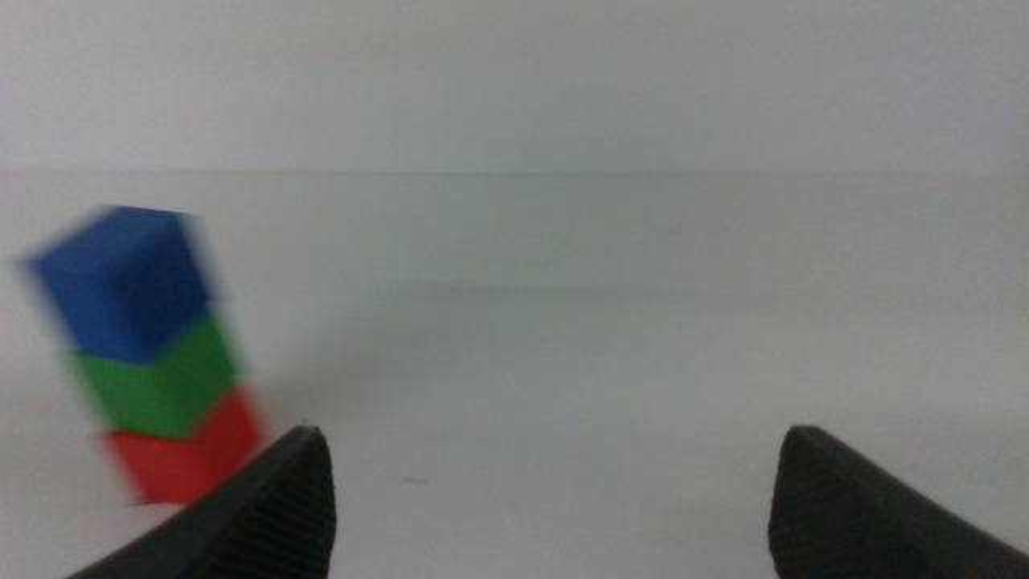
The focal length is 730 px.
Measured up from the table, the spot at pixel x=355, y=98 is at 58 mm.
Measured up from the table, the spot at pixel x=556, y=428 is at 0 mm.
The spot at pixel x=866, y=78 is 74 mm above the table.
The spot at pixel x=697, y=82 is 71 mm above the table.
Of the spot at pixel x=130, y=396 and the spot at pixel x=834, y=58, the spot at pixel x=130, y=396 is lower.
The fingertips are 201 mm off the table.
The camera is 298 mm above the table.
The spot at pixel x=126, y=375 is 78 mm above the table.
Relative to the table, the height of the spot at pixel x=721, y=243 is 0 mm.
